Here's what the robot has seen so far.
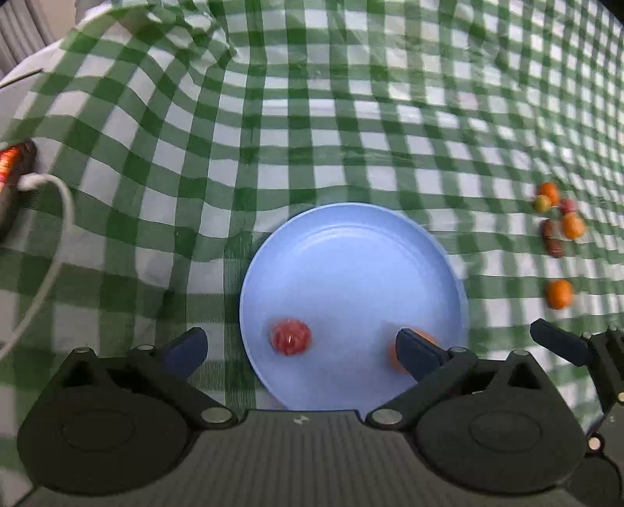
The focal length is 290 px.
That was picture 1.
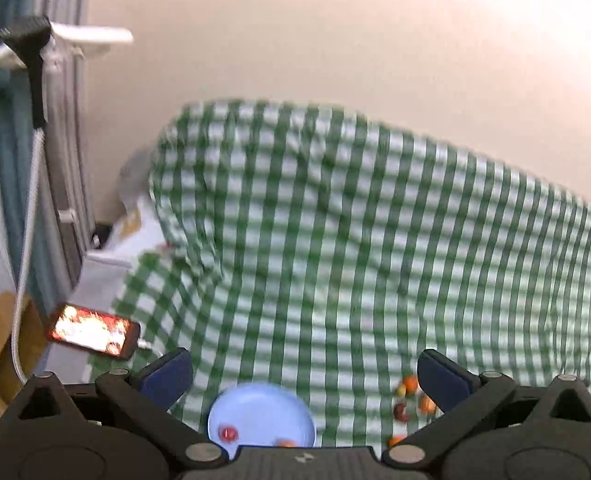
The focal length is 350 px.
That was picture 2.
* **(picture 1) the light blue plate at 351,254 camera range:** 10 inches
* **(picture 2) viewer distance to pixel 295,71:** 31 inches
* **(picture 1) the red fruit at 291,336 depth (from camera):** 9 inches
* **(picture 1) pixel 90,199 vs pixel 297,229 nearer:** Pixel 90,199
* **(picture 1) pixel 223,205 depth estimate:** 11 inches
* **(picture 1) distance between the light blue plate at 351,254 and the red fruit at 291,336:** 4 inches
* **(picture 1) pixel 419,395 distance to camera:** 3 inches
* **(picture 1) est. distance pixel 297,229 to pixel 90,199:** 7 inches
